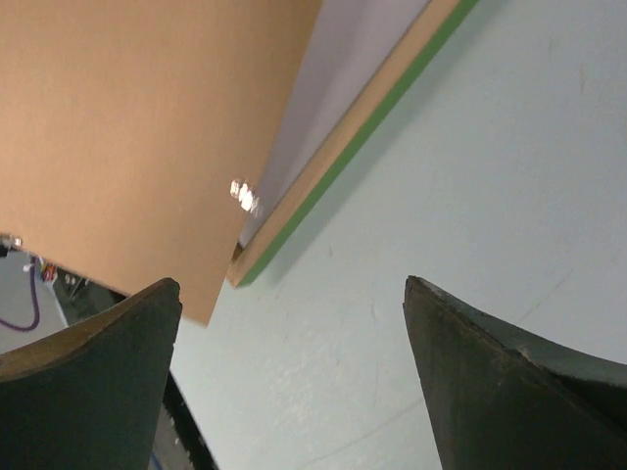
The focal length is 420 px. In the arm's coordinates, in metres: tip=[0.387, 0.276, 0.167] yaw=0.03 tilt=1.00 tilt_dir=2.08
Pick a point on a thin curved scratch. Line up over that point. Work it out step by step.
Thin curved scratch: pixel (367, 435)
Going straight down, the gripper lands at: (428, 255)
Error right in the picture: about -0.046 m
Error up in the picture: about -0.135 m
Picture right, in the arm's axes = (cos(yaw), sin(yaw)) = (cos(0.03), sin(0.03)) = (1.000, 0.030)
Picture up, in the arm's axes = (-sin(yaw), cos(yaw)) = (-0.030, 1.000)
Move = error right * picture right + error up * picture up = -0.046 * (1.000, 0.030) + (-0.135) * (-0.030, 1.000) = (-0.042, -0.136) m
New position = tip + move = (0.387, 0.276) + (-0.042, -0.136) = (0.345, 0.140) m
Length of the move = sqrt((-0.042)^2 + (-0.136)^2) = 0.142 m
Already lined up (within 0.02 m)? 0.142 >= 0.02, so no
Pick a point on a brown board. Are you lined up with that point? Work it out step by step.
Brown board: pixel (76, 117)
Going straight down, the gripper lands at: (428, 255)
Error right in the picture: about -0.151 m
Error up in the picture: about 0.082 m
Picture right, in the arm's axes = (cos(yaw), sin(yaw)) = (cos(0.03), sin(0.03)) = (1.000, 0.030)
Picture up, in the arm's axes = (-sin(yaw), cos(yaw)) = (-0.030, 1.000)
Move = error right * picture right + error up * picture up = -0.151 * (1.000, 0.030) + 0.082 * (-0.030, 1.000) = (-0.153, 0.077) m
New position = tip + move = (0.387, 0.276) + (-0.153, 0.077) = (0.234, 0.353) m
Length of the move = sqrt((-0.153)^2 + 0.077^2) = 0.171 m
Lined up (within 0.02 m)? 0.171 >= 0.02, so no
